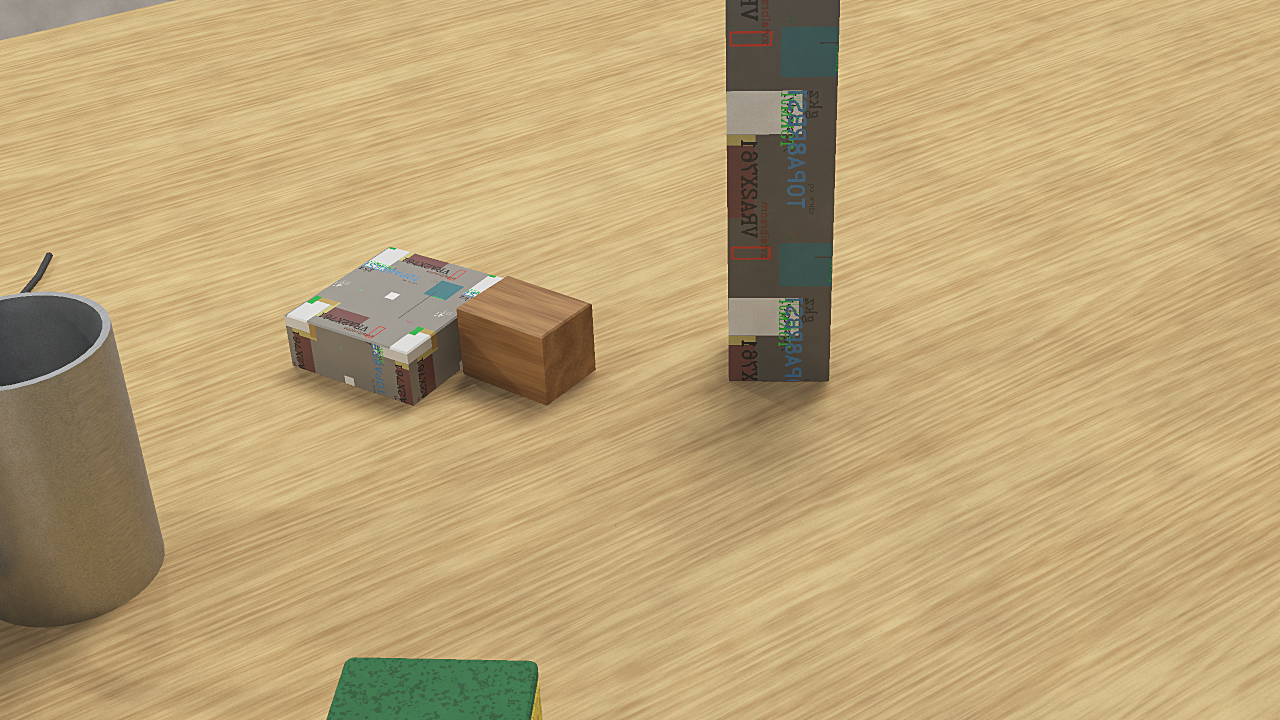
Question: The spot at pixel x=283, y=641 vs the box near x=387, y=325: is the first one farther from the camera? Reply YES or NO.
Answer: NO

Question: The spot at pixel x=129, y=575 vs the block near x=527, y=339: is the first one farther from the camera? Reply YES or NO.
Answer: NO

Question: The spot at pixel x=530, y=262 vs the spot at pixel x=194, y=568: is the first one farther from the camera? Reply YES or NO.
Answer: YES

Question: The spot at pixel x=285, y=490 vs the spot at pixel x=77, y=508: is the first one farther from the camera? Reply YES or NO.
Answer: YES

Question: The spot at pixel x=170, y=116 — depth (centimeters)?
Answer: 107.1

